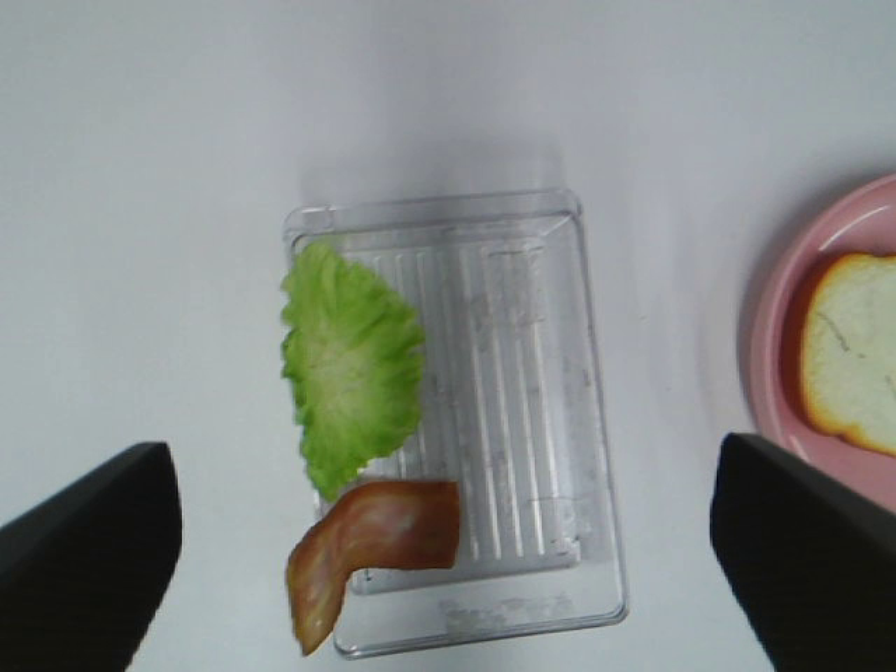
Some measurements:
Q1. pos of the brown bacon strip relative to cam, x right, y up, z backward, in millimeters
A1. (-27, -108, -342)

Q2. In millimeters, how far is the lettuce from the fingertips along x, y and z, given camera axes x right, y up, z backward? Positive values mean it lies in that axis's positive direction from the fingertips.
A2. (-45, 5, -217)

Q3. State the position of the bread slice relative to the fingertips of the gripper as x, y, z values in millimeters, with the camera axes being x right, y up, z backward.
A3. (199, 13, -225)

